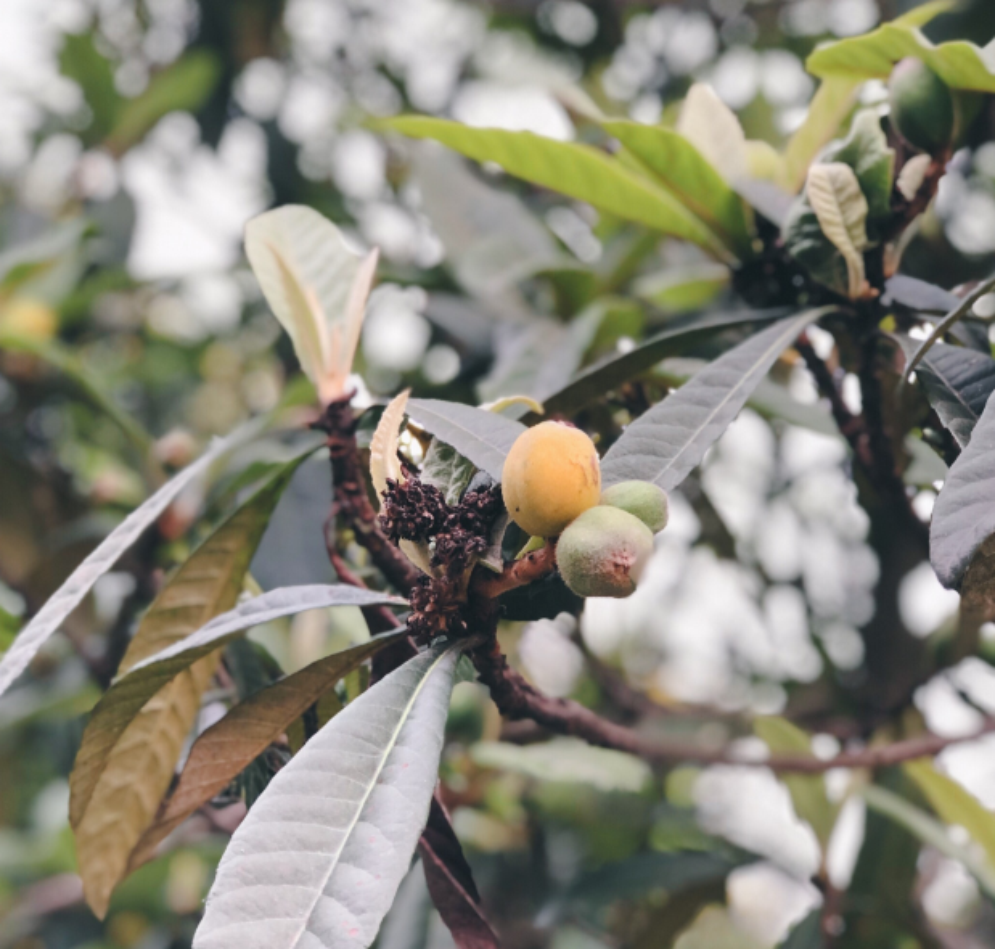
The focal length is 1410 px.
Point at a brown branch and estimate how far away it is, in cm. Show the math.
Location: (357, 496)
Edge pixels: (325, 409), (405, 594)
Size in the image = √((405 - 325)² + (594 - 409)²) = 202 px
Physical size ≈ 7.0 cm
Depth = focal length × physical size / size in the image = 1410 × 7.0 / 202 = 48.9 cm
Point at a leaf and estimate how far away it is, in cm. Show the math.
Location: (169, 716)
Edge pixels: (89, 903), (307, 452)
Size in the image = √((307 - 89)² + (903 - 452)²) = 501 px
Physical size ≈ 17.8 cm
Depth = focal length × physical size / size in the image = 1410 × 17.8 / 501 = 50.1 cm
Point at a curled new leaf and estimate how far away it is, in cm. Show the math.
Location: (312, 290)
Edge pixels: (285, 206), (344, 390)
Size in the image = √((344 - 285)² + (390 - 206)²) = 193 px
Physical size ≈ 7.0 cm
Depth = focal length × physical size / size in the image = 1410 × 7.0 / 193 = 51.1 cm
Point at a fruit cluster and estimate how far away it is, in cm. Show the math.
Location: (582, 510)
Edge pixels: (518, 438), (638, 576)
Size in the image = √((638 - 518)² + (576 - 438)²) = 183 px
Physical size ≈ 5.1 cm
Depth = focal length × physical size / size in the image = 1410 × 5.1 / 183 = 39.3 cm
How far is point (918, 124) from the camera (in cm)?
48.5
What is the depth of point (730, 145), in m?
0.582
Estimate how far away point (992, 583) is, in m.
0.412
